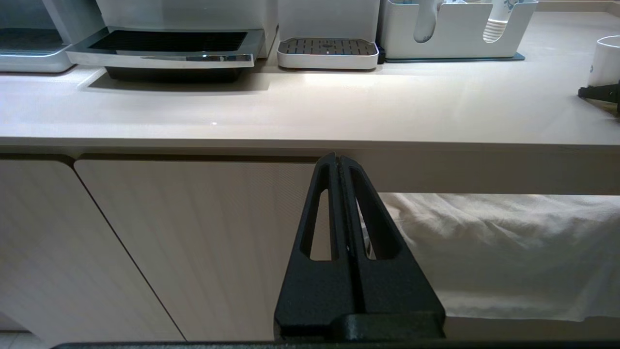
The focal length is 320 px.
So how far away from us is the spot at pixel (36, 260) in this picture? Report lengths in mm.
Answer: 630 millimeters
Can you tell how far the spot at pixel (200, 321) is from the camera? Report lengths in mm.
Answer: 803 millimeters
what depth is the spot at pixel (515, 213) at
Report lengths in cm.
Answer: 75.3 centimeters
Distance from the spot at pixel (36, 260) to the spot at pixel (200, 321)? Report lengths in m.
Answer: 0.376 meters
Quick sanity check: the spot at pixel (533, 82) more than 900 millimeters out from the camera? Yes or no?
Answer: no
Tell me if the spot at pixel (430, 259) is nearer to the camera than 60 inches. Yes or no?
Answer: yes
